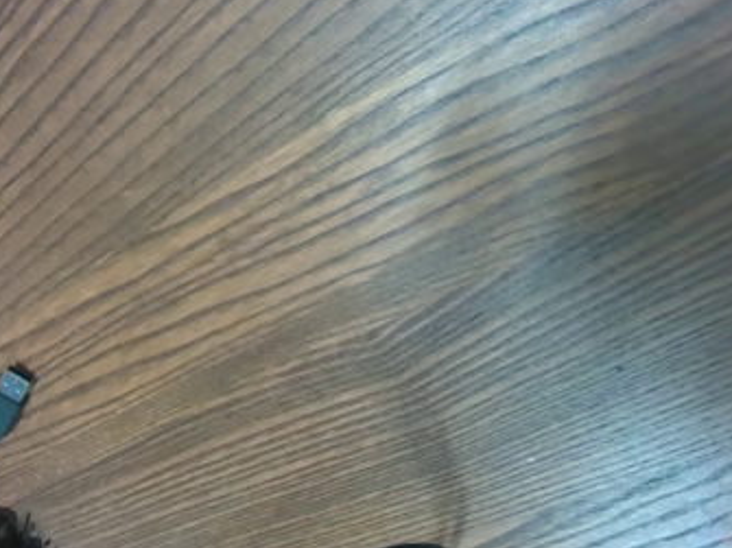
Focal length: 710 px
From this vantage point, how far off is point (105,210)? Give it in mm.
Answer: 280
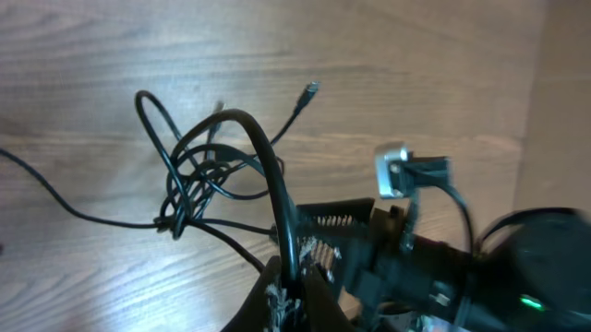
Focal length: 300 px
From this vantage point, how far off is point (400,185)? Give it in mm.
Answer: 227
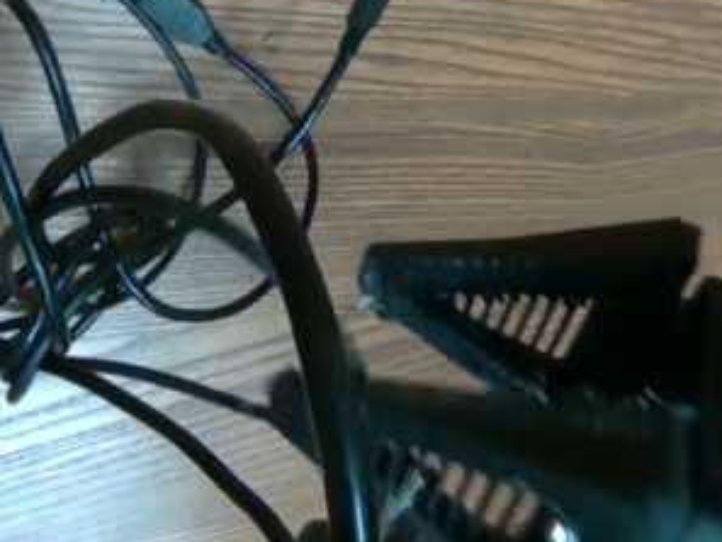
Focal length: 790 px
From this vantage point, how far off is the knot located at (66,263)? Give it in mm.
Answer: 283
